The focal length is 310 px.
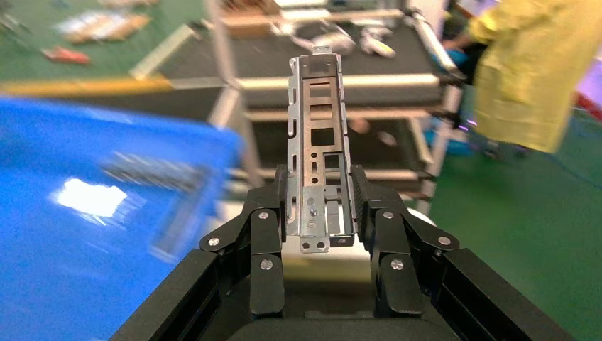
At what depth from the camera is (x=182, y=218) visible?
32.9 centimetres

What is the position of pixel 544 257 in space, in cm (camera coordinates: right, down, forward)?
(110.9, 38.1, 140.0)

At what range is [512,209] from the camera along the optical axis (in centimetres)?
159.8

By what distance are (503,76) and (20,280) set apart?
1799 millimetres

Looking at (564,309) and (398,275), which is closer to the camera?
(398,275)

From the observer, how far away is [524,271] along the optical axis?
4.404 ft

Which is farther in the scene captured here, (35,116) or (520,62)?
(520,62)

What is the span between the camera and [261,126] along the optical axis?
1.439m

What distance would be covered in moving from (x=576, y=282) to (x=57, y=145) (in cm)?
183.3

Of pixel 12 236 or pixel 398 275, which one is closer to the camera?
pixel 398 275

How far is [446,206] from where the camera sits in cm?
159.0

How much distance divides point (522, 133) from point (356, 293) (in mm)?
1570

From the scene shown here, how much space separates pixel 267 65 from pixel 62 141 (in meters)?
0.835

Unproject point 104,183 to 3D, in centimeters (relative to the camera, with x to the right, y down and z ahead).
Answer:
(-22.6, 1.1, 35.2)

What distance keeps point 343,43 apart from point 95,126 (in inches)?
37.83

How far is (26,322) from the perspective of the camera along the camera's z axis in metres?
0.246

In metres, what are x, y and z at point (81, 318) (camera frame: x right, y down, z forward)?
(-0.181, 0.119, 0.251)

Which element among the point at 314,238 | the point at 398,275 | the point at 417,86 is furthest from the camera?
the point at 417,86

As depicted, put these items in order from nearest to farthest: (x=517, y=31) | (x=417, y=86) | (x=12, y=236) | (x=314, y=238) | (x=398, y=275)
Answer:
(x=398, y=275) < (x=314, y=238) < (x=12, y=236) < (x=417, y=86) < (x=517, y=31)

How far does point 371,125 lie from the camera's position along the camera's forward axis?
55.37 inches

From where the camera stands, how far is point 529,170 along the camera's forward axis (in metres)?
1.817

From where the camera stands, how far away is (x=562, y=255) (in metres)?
1.414

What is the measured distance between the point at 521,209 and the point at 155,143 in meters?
1.814
